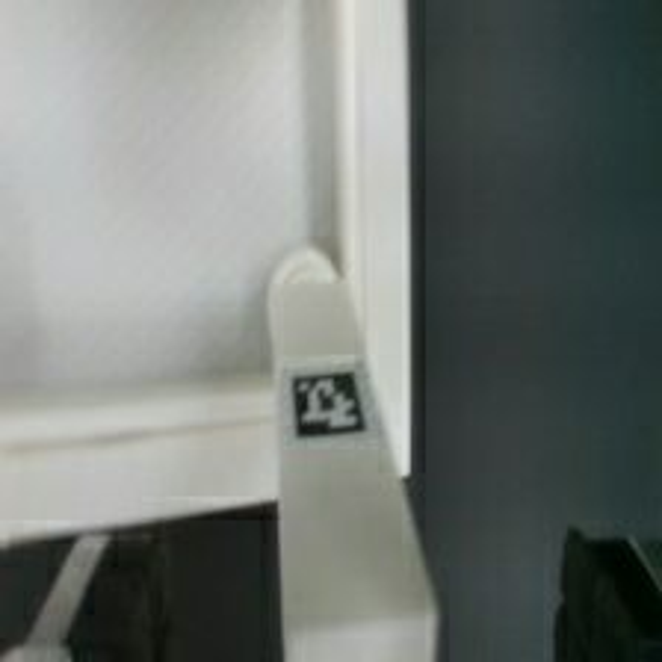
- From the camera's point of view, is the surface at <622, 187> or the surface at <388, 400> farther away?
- The surface at <622, 187>.
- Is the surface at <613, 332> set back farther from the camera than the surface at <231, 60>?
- Yep.
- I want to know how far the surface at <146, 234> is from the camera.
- 21.6 centimeters.
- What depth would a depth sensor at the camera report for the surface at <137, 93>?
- 21.1 centimeters.
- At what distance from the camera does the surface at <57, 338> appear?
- 21.2 centimeters.
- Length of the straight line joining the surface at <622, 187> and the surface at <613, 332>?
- 4.6 centimeters.
